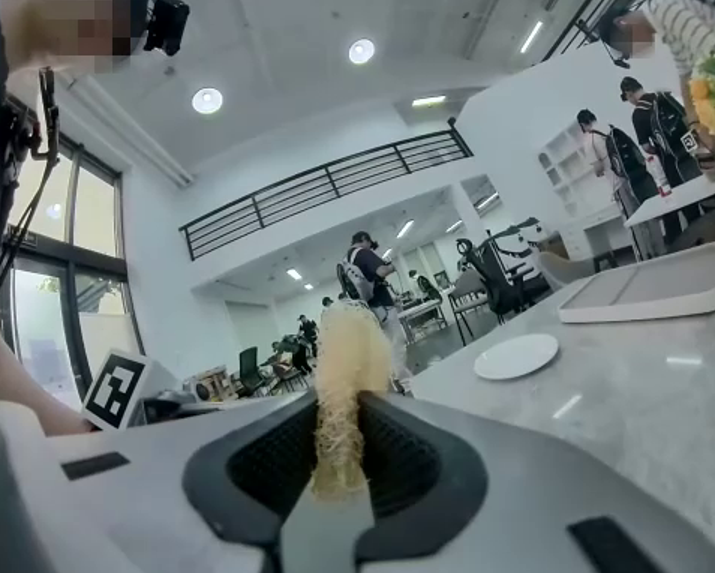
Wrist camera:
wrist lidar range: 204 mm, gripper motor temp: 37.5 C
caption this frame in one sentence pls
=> A gripper holds up a pale, stringy piece of material in a large white room where several people are standing around.
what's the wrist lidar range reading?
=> The wrist lidar range reads 204 mm.
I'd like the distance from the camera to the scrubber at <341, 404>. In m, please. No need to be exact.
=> Around 0.1 m.
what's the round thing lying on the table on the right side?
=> A white plate
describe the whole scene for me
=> A gripper with black jaws is holding a pale yellow, fibrous piece that looks like a loofah, next to a light tabletop with a white plate and a shallow tray. Behind it is a bright white room with chairs, desks and several people, some wearing backpacks. A balcony with a black railing runs above, and there are tall windows on the left.
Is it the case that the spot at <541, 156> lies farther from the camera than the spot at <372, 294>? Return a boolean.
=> True
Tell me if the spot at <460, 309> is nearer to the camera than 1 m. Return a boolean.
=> False
